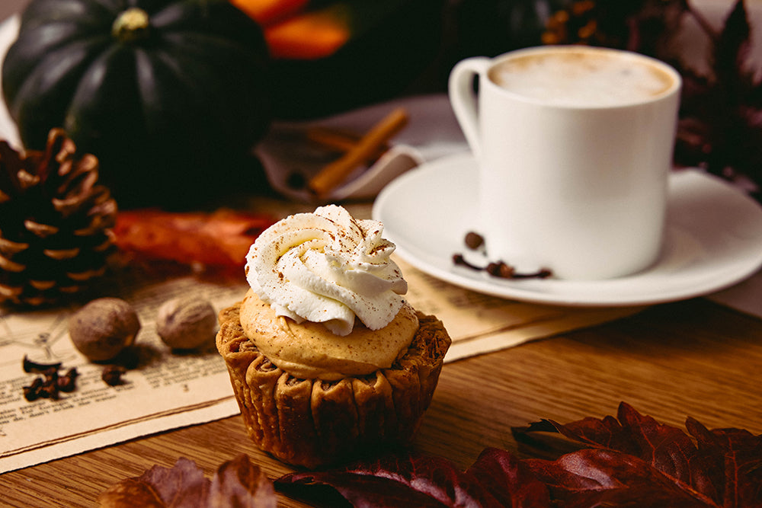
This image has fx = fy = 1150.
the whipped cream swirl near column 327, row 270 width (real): 4.7cm
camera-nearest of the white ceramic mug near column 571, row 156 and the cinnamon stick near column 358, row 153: the white ceramic mug
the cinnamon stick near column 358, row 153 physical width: 0.9cm
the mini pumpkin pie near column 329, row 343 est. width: 7.2cm
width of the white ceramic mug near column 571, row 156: 7.5cm
